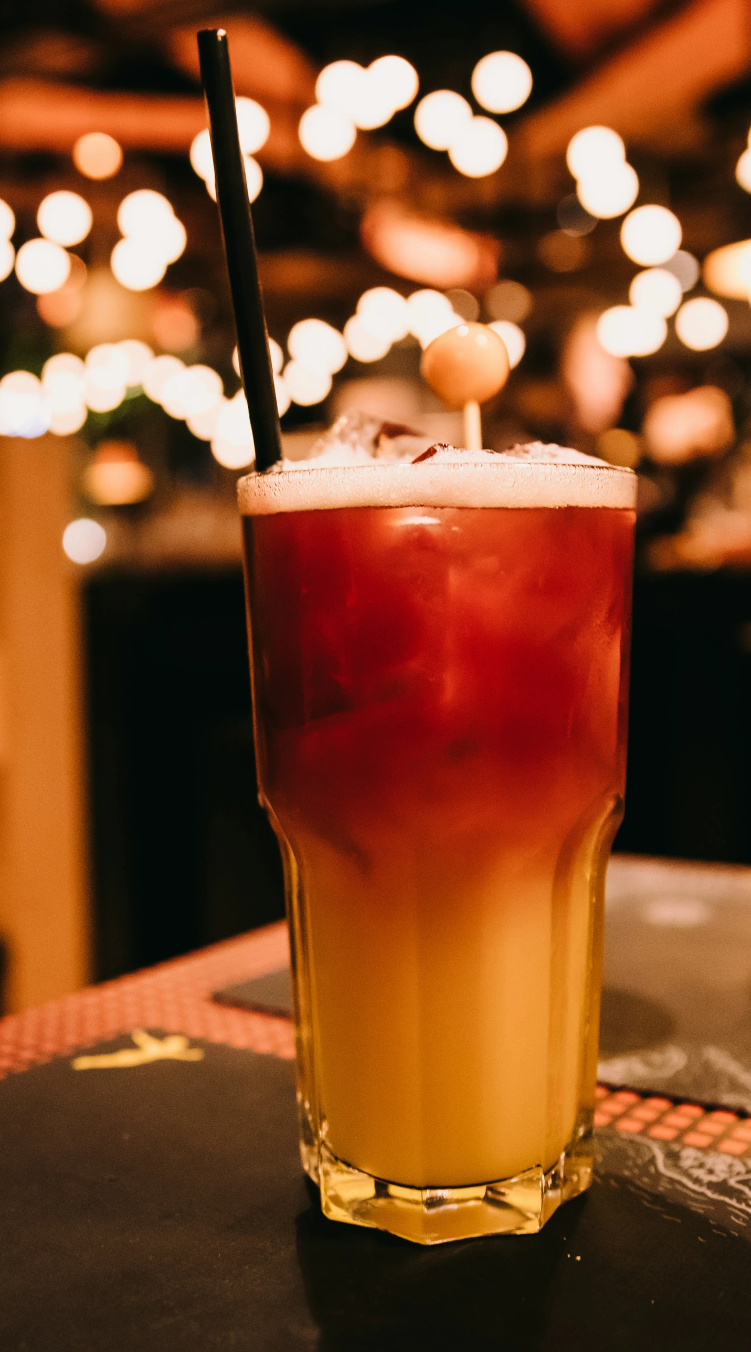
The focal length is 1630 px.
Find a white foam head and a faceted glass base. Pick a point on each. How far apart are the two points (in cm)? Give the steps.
White foam head: pixel (441, 483), depth ≈ 33.8 cm
Faceted glass base: pixel (451, 1202), depth ≈ 34.3 cm
Difference across the image ≈ 15.0 cm
Depth difference = 34.3 − 33.8 = 0.5 cm
Total distance = √(difference across the image² + depth difference²) = √(15.0² + 0.5²) = 15.0 cm
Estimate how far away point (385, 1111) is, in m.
0.353
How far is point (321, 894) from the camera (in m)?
0.368
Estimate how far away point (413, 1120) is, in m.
0.350
